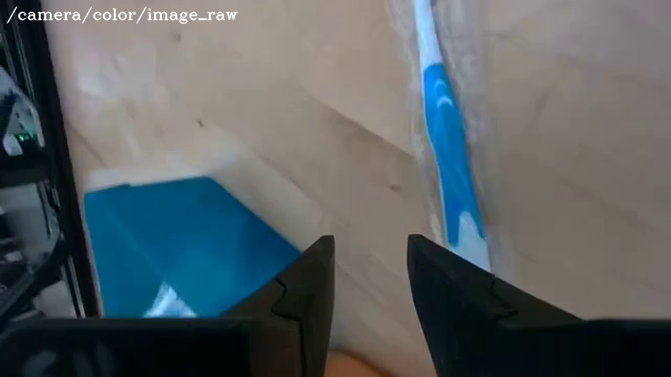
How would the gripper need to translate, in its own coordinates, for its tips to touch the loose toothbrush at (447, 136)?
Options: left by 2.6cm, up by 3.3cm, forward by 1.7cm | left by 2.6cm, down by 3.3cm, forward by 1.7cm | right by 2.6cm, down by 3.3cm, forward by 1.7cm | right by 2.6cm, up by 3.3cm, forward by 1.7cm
right by 2.6cm, up by 3.3cm, forward by 1.7cm
